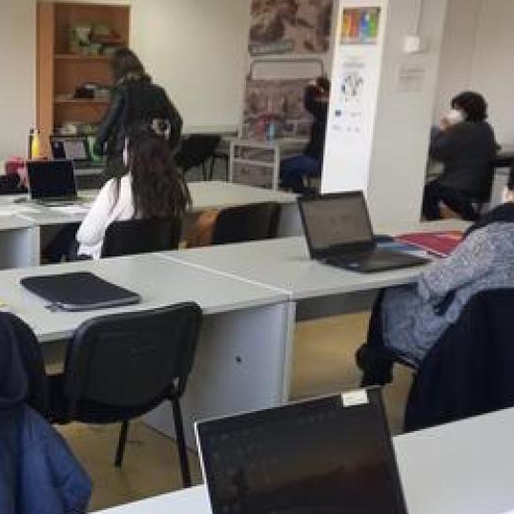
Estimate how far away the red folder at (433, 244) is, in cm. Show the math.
Opposite edges: (394, 238), (462, 238)
Physical span ≈ 28.2 cm
Span in pixels = 462 - 394 = 68 px
Focal length ≈ 910 px
Depth = focal length × physical span / span in pixels = 910 × 28.2 / 68 = 377.4 cm
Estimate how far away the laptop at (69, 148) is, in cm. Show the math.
Opposite edges: (51, 150), (91, 150)
Physical span ≈ 25.2 cm
Span in pixels = 91 - 51 = 40 px
Depth = focal length × physical span / span in pixels = 910 × 25.2 / 40 = 573.3 cm
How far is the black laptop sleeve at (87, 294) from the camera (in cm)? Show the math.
Opposite edges: (20, 281), (141, 300)
Physical span ≈ 37.5 cm
Span in pixels = √((141 - 20)² + (300 - 281)²) = 122 px
Depth = focal length × physical span / span in pixels = 910 × 37.5 / 122 = 279.7 cm
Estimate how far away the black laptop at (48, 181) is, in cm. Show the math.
Opposite edges: (26, 181), (76, 181)
Physical span ≈ 25.7 cm
Span in pixels = 76 - 26 = 50 px
Depth = focal length × physical span / span in pixels = 910 × 25.7 / 50 = 467.7 cm
